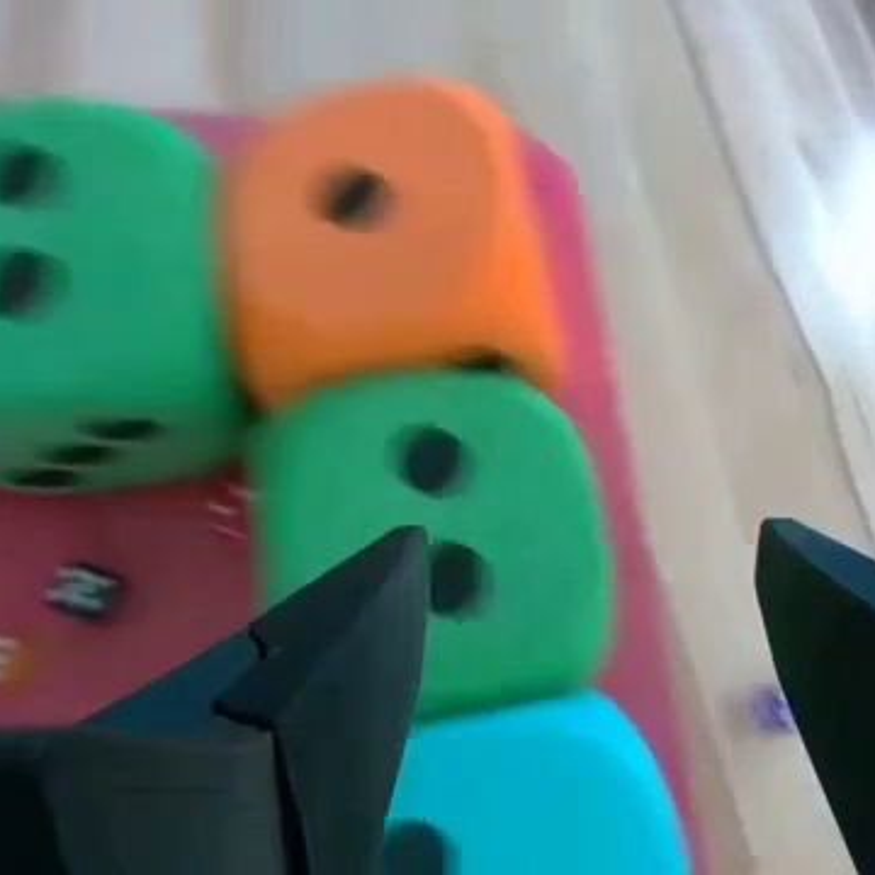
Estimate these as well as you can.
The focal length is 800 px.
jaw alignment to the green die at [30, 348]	Left: 119 millimetres, up: 14 millimetres.
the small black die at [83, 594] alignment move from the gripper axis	Left: 136 millimetres, down: 62 millimetres.
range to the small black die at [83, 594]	218 millimetres.
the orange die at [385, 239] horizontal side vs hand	Left.
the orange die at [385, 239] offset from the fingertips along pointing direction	98 millimetres.
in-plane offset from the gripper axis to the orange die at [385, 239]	Left: 47 millimetres, up: 33 millimetres.
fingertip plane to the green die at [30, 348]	68 millimetres.
